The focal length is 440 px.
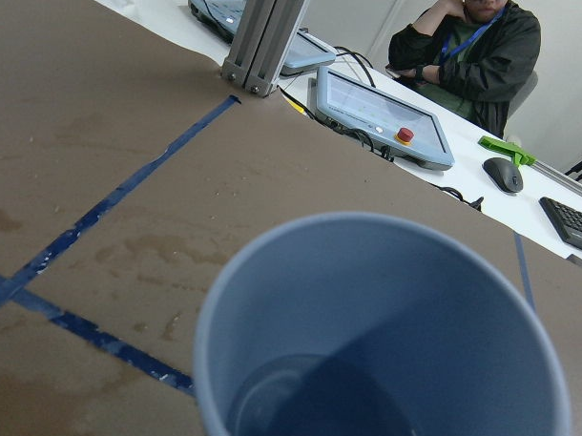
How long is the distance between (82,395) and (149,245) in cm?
11.5

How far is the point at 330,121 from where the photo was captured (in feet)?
2.65

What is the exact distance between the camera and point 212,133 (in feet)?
1.51

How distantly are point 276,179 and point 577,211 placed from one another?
84.8cm

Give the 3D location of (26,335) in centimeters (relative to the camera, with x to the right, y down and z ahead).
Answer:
(-14.4, 6.4, 24.3)

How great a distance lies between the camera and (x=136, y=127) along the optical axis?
16.30 inches

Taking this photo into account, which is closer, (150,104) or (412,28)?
(150,104)

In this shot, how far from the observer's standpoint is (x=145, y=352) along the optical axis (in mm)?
263

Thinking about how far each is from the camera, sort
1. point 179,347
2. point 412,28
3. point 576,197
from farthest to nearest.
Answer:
point 412,28 → point 576,197 → point 179,347

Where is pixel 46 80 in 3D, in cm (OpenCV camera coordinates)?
(-22.7, -12.8, 41.0)

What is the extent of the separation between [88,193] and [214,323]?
0.24 m

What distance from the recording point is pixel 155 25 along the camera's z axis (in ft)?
2.74

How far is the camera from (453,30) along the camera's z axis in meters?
1.61

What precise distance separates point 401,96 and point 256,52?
675 mm

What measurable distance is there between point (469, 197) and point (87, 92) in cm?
68.9

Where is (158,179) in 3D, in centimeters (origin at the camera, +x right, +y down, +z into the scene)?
(-11.2, -3.2, 37.5)

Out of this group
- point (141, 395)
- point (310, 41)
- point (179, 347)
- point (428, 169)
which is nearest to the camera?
point (141, 395)

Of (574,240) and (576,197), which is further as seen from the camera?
(576,197)

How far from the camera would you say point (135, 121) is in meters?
0.42

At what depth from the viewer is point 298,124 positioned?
0.55 metres

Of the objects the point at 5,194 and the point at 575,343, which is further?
the point at 575,343

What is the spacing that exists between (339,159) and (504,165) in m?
0.60

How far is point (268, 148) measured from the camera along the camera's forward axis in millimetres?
482
